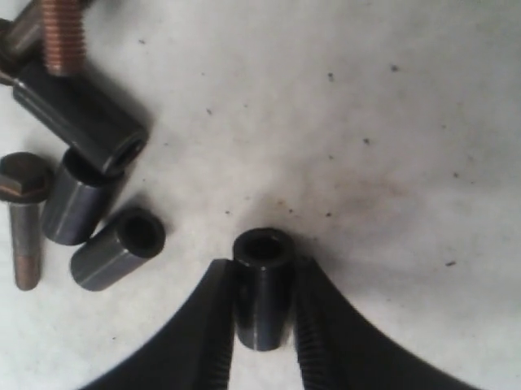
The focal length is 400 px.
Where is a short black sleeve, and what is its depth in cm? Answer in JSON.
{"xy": [262, 313], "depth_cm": 11.0}
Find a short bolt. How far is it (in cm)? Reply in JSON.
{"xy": [24, 218], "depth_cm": 14.8}
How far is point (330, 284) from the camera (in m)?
0.097
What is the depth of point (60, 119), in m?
0.109
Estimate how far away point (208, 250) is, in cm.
13.4
